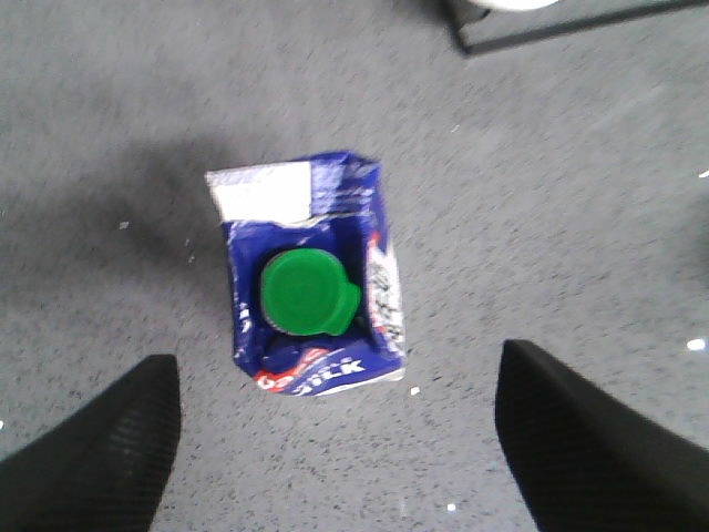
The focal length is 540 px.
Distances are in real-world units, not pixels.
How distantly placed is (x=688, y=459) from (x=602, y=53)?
1.479 feet

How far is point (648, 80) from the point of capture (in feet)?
1.442

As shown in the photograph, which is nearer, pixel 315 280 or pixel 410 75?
pixel 315 280

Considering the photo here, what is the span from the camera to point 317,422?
370mm

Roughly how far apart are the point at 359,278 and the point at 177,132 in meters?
0.301

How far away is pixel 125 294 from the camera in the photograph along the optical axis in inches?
16.02

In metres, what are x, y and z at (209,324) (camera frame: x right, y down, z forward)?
(-0.105, 0.060, 0.396)

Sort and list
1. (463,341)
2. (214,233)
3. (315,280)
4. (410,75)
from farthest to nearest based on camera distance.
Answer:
1. (410,75)
2. (214,233)
3. (463,341)
4. (315,280)

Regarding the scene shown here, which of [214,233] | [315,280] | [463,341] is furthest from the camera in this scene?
[214,233]

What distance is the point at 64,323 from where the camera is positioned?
402mm

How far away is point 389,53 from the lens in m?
0.460

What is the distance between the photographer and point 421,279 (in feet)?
1.305

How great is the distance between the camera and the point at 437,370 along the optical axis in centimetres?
37.7

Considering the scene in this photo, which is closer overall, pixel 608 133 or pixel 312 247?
pixel 312 247

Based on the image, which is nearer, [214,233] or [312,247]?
[312,247]

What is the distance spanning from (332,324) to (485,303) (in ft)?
0.713

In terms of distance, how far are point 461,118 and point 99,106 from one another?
301mm

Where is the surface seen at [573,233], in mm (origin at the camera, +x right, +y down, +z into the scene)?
(161, -6, 403)

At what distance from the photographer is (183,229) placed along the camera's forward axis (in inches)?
16.54

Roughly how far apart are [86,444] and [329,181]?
0.149 m

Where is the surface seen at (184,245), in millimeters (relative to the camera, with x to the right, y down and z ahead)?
(-130, 3, 416)

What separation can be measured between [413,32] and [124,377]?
16.96 inches

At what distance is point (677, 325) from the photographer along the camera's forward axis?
37.8 centimetres
